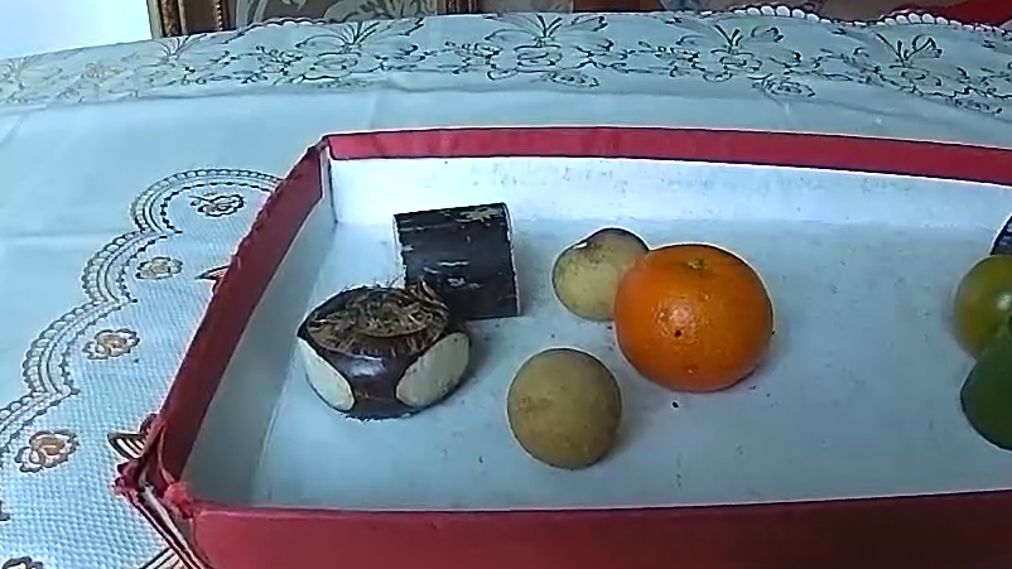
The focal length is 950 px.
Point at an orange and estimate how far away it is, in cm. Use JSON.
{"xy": [690, 314], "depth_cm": 23.6}
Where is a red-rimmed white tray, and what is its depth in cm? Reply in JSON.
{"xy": [837, 468], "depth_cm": 22.6}
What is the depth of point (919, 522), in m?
0.176
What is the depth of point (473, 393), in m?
0.257
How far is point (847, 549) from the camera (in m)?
0.182
